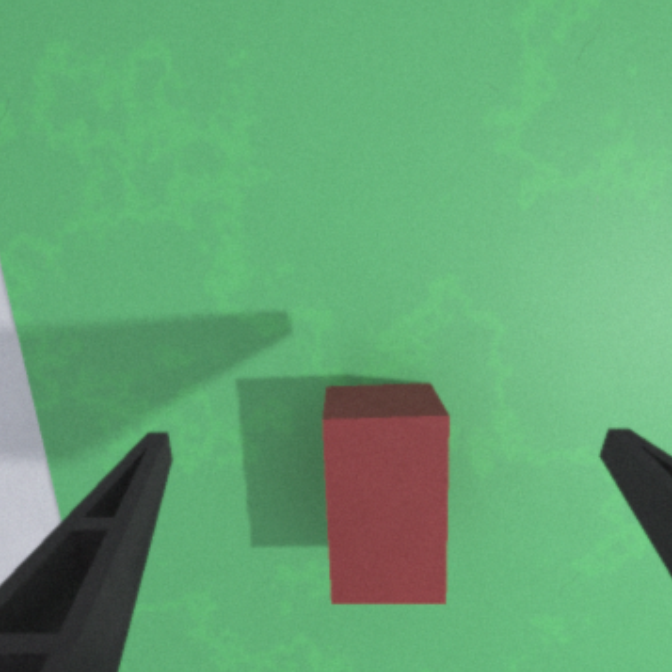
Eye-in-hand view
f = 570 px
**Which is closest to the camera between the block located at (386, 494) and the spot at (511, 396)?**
The block located at (386, 494) is closer to the camera.

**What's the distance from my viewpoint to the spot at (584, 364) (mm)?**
The camera is 214 mm from the spot at (584, 364).

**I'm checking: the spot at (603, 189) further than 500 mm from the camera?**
No.

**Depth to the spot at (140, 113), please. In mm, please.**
Roughly 201 mm.

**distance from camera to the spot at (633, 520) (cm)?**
Estimated at 22.4 cm.

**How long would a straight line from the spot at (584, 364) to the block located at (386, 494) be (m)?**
roughly 0.089 m

